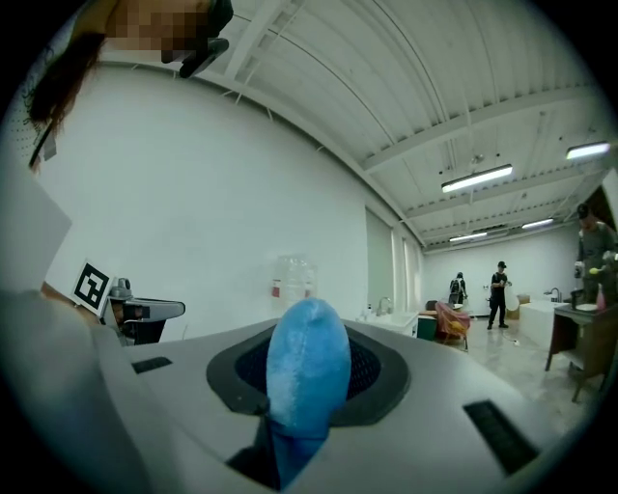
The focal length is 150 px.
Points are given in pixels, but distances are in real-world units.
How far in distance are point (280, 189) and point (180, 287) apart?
0.980 metres

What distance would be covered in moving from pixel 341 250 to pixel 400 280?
2.320 metres

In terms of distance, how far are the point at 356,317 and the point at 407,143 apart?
2175 millimetres

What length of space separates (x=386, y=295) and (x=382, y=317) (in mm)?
999

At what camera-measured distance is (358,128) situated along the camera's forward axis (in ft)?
4.634

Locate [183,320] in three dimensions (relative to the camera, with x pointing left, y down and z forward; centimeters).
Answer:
(67.9, 39.8, 58.7)

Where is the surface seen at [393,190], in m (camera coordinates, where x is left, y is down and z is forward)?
(-1.540, -1.046, 2.445)

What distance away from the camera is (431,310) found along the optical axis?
3060 mm

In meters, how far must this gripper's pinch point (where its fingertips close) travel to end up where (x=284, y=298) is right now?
0.746

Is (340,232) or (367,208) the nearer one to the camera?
(340,232)

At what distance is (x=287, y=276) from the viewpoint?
2.730 ft

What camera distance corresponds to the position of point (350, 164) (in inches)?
69.08

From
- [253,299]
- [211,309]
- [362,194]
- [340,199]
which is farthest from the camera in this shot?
[362,194]

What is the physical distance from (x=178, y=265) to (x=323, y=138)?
5.711ft

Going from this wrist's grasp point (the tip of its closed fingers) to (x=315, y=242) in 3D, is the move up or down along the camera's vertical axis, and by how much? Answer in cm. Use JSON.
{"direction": "up", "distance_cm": 8.6}

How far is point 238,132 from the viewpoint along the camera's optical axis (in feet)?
3.154

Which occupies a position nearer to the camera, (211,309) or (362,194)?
(211,309)

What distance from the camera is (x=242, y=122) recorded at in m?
0.996

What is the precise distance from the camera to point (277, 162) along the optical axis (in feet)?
3.872

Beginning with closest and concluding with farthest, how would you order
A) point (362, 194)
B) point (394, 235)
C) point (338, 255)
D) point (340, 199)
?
point (338, 255) < point (340, 199) < point (362, 194) < point (394, 235)

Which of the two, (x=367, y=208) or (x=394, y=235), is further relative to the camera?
(x=394, y=235)

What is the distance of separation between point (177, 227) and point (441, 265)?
5.948m

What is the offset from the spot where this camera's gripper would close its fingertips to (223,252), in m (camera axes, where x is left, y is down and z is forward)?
(0.518, -0.017, 0.698)

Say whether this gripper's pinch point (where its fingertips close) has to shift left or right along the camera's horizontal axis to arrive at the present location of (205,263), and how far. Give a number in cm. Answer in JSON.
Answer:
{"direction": "left", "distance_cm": 59.3}

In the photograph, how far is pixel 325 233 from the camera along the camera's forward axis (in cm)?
141.8

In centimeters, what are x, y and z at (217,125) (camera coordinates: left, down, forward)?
(74.0, -95.6, 84.9)

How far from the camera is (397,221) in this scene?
3.077 metres
